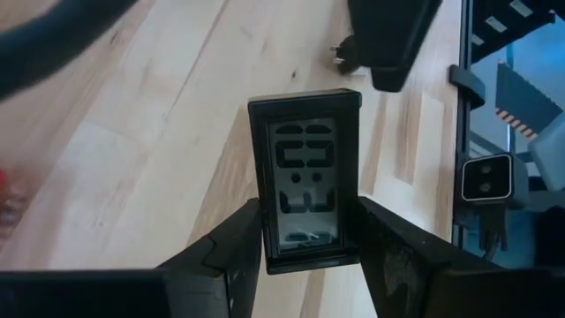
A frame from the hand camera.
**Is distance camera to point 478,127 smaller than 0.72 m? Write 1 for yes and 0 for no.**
0

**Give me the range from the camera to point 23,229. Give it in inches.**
6.0 in.

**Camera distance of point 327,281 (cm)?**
21.3 cm.

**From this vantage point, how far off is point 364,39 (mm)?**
72 mm.

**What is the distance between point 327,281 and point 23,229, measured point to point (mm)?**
191 mm.

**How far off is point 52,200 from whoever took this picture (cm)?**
16.0 cm.

